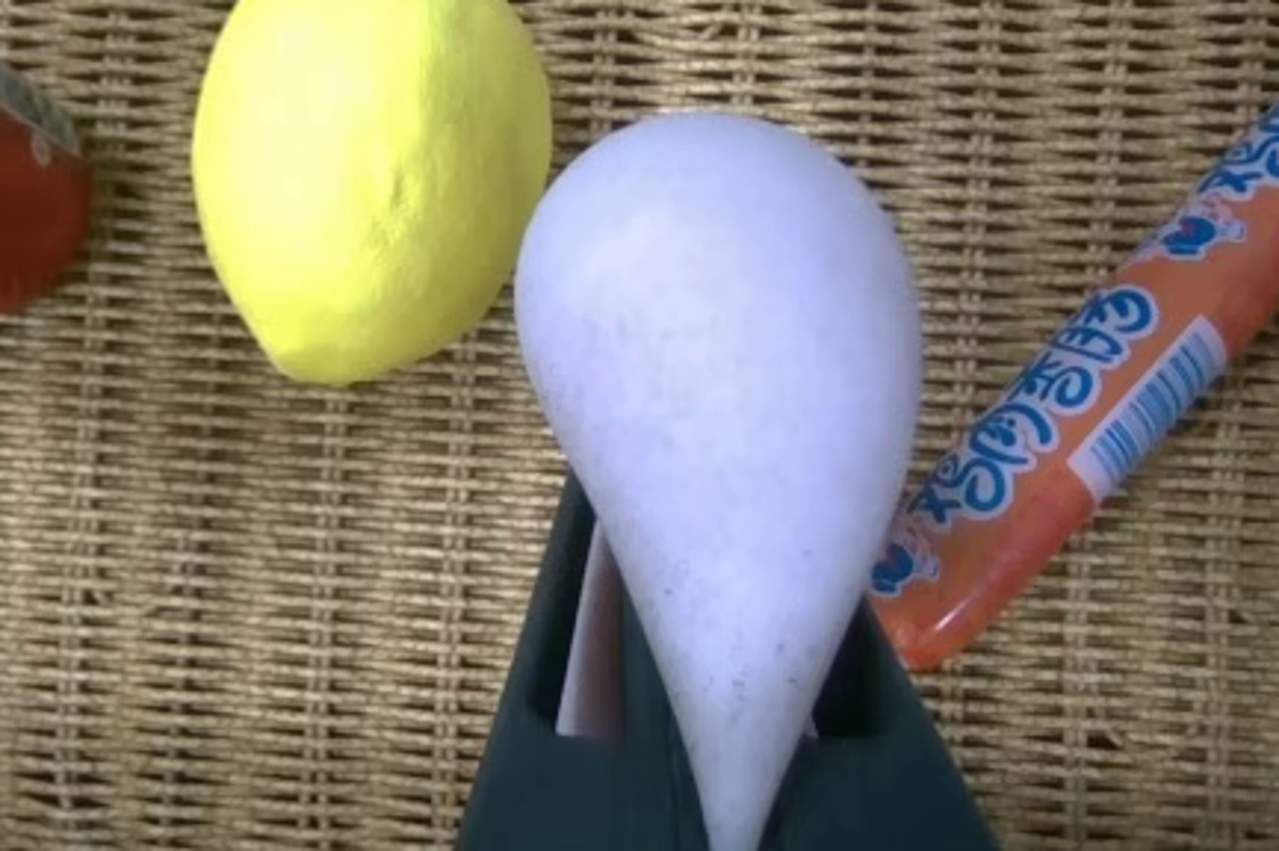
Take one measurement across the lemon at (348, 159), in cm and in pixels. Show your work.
Real size ≈ 6.6 cm
Edges: (190, 159), (550, 159)
Apparent size = 550 - 190 = 360 px
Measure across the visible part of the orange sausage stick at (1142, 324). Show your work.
Real size ≈ 2.9 cm
Edges: (1100, 286), (1211, 388)
Apparent size = √((1211 - 1100)² + (388 - 286)²) = 151 px
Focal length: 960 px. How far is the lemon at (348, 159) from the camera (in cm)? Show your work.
Distance = focal length × real size / apparent size = 960 × 6.6 / 360 = 17.6 cm
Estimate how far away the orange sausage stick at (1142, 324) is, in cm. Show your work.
Distance = focal length × real size / apparent size = 960 × 2.9 / 151 = 18.4 cm
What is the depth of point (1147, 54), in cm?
22.1
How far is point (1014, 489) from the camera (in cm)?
18.5
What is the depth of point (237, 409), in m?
0.221
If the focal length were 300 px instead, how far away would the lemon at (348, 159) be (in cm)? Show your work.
Distance = focal length × real size / apparent size = 300 × 6.6 / 360 = 5.5 cm
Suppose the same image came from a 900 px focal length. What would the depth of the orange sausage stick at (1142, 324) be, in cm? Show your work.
Distance = focal length × real size / apparent size = 900 × 2.9 / 151 = 17.3 cm
